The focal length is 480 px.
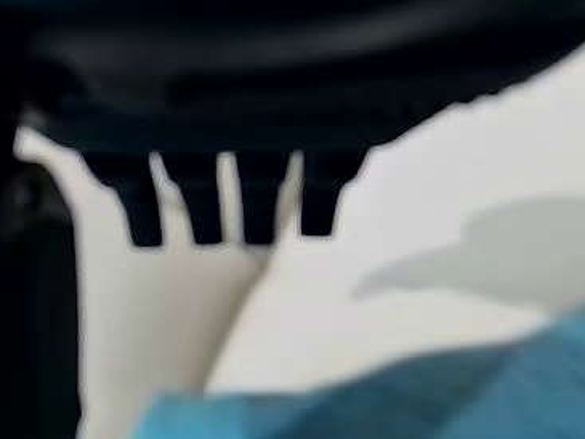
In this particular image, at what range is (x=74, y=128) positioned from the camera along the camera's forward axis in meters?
0.07

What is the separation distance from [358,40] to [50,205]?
52 millimetres

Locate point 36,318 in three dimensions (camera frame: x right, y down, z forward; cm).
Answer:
(-3.9, 1.5, 7.0)

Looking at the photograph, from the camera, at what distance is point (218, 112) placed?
2.66 inches

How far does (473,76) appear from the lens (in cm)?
6.2

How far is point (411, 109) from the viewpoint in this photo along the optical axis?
0.233 feet

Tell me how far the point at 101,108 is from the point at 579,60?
31.3cm

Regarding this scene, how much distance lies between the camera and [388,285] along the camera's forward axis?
31.3cm

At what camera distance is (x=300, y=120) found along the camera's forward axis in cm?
7.2

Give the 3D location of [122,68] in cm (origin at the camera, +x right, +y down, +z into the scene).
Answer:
(-2.0, -1.7, 5.5)

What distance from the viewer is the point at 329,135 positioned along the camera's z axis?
7.9cm

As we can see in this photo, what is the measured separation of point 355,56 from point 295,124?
0.062 ft

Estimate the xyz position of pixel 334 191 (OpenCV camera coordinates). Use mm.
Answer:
(10, -7, 124)

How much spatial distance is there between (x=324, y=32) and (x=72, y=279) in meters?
0.06

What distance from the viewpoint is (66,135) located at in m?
0.07

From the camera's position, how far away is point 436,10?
51mm
